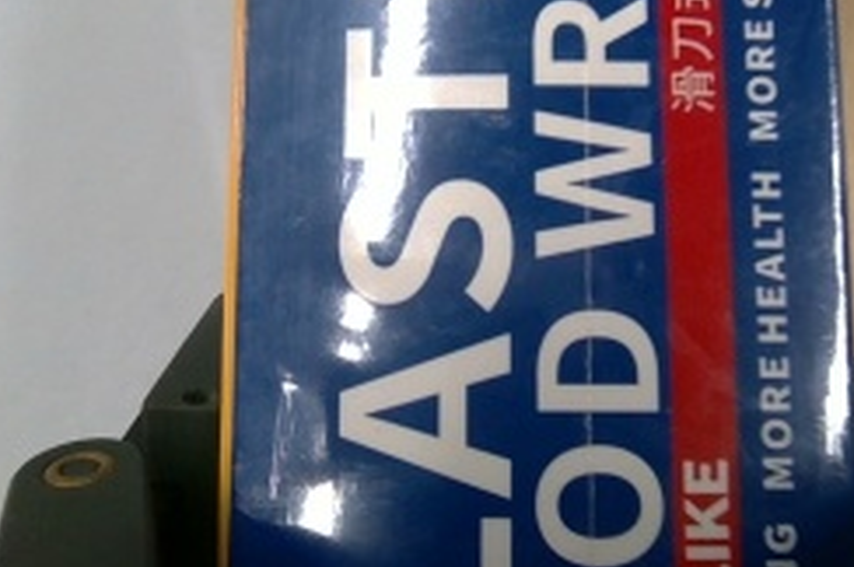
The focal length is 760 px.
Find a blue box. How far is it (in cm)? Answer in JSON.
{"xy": [537, 341], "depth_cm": 7.1}
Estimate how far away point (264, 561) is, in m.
0.069
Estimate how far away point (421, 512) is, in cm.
6.9
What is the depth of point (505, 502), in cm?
6.9
